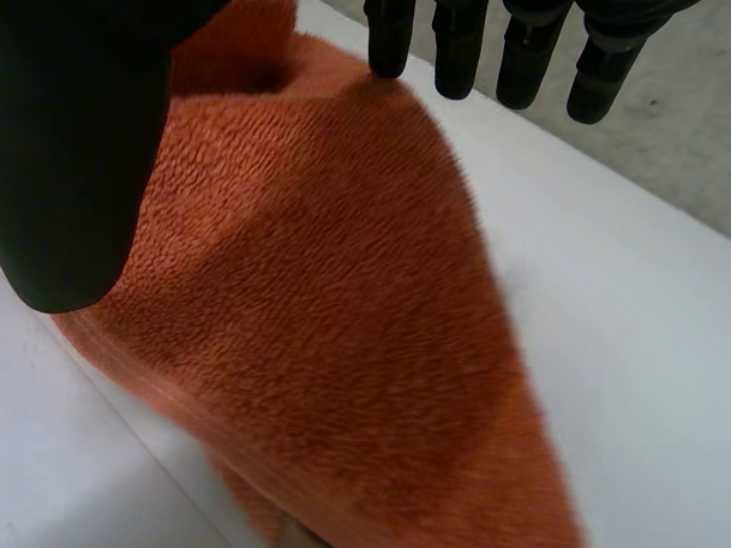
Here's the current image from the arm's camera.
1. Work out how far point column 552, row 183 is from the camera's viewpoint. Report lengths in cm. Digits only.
43.1
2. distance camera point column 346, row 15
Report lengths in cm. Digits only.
64.7
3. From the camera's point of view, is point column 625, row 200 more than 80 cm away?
no
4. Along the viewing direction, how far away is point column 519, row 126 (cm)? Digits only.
51.0
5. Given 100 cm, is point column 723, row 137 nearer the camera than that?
yes
